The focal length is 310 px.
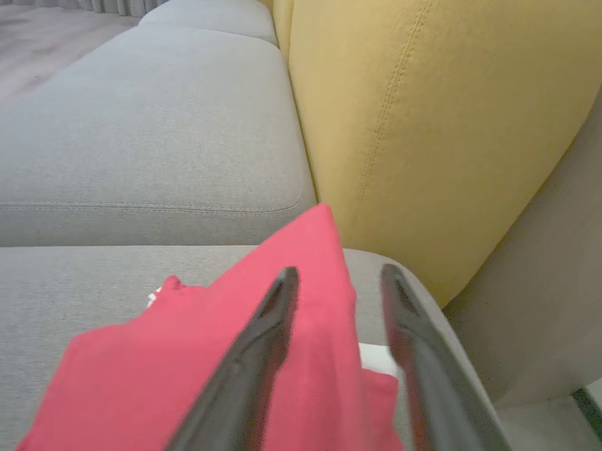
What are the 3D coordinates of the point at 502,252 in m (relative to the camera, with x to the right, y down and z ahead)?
(0.356, 0.047, 0.506)

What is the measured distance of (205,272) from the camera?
0.315 m

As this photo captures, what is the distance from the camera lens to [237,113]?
0.640 m

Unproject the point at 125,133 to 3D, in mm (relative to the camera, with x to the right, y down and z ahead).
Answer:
(-270, -143, 519)

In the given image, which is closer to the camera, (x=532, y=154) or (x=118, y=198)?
(x=532, y=154)

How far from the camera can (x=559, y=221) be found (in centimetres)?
40.7

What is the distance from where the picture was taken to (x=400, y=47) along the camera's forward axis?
0.325 m

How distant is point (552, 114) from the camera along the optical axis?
338 millimetres

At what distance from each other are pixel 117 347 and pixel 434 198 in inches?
14.83

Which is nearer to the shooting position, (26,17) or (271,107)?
(271,107)

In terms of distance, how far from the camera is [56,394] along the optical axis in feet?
0.637

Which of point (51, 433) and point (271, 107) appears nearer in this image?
point (51, 433)

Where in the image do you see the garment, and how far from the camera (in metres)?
[184, 364], 0.191 metres

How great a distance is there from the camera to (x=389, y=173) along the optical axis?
1.274 ft

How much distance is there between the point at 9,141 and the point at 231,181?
32.0 centimetres

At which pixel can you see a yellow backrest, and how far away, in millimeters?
(435, 126), 341 millimeters

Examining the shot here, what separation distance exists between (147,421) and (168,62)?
82.2cm

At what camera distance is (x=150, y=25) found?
44.73 inches

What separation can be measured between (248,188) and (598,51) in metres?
0.455
